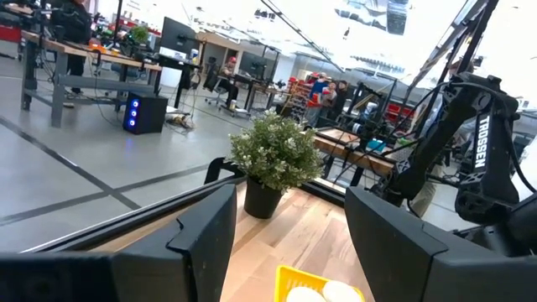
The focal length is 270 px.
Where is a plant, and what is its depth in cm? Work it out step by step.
Pixel: (275, 159)
Opposite edges: (240, 133), (320, 173)
Apparent size = sqrt((320 - 240)^2 + (173 - 133)^2) = 89 px
Real size ≈ 17.3 cm
Depth = focal length * real size / apparent size = 270 * 17.3 / 89 = 52.5 cm
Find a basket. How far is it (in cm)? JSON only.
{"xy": [319, 288], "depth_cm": 33.9}
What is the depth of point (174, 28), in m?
3.58
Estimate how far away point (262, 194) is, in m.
0.54
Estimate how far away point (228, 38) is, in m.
5.06
